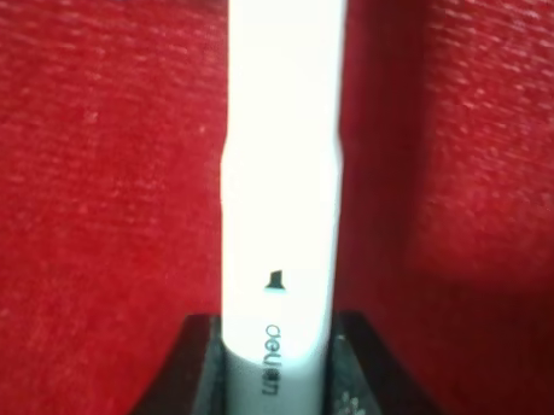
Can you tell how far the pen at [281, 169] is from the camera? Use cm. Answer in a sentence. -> From the look of it, the pen at [281, 169] is 9.4 cm from the camera.
